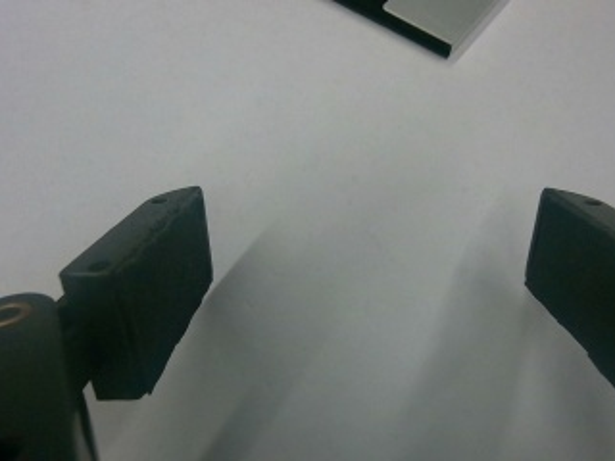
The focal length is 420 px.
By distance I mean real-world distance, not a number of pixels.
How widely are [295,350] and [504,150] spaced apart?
3.32 inches

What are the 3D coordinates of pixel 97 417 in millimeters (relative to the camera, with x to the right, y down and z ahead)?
(-45, 40, 94)

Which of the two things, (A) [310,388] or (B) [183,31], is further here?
(B) [183,31]

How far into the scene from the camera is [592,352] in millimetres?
75

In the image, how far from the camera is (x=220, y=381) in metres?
0.10

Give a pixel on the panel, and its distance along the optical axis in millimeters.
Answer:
(427, 20), 148 millimeters

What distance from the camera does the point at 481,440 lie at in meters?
0.09

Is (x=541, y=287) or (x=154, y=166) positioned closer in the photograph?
(x=541, y=287)

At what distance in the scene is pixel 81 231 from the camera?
116 mm

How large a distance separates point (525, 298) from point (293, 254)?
0.198ft

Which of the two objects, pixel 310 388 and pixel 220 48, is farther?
pixel 220 48

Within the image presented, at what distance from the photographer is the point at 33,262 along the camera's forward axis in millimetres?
112

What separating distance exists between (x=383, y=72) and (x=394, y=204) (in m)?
0.05

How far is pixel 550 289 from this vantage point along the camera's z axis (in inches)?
3.39

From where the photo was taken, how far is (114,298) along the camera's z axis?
0.07 metres

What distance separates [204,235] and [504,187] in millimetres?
83

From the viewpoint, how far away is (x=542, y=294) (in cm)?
9.1

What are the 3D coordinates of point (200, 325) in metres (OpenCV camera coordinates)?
(-0.025, 0.023, 0.102)
